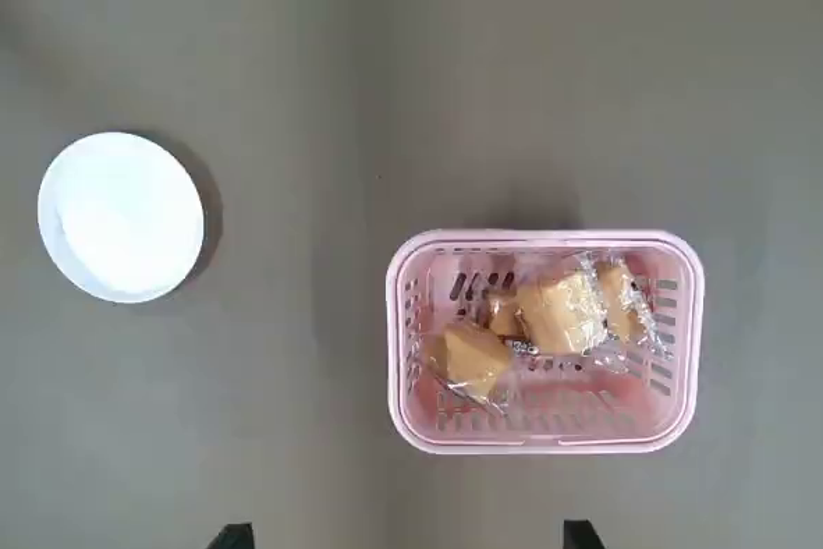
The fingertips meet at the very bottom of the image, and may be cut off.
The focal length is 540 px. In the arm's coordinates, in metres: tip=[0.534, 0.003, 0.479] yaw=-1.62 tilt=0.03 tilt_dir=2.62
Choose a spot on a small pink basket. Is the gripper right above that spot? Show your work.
Small pink basket: at (543, 343)
Going straight down, the gripper lands at: (441, 336)
Offset right in the image ≈ 0.104 m
Offset up in the image ≈ -0.010 m
Image right, in the arm's axes = (cos(yaw), sin(yaw)) = (cos(-1.62), sin(-1.62)) = (-0.049, -0.999)
Image up, in the arm's axes = (-sin(yaw), cos(yaw)) = (0.999, -0.049)
Move = offset right × image right + offset up × image up = 0.104 × (-0.049, -0.999) + (-0.010) × (0.999, -0.049) = (-0.015, -0.103) m
Goal = tip + move = (0.534, 0.003) + (-0.015, -0.103) = (0.519, -0.100) m
Length of the move = √((-0.015)² + (-0.103)²) = 0.104 m
Lined up (within 0.02 m)? 0.104 ≥ 0.02, so no
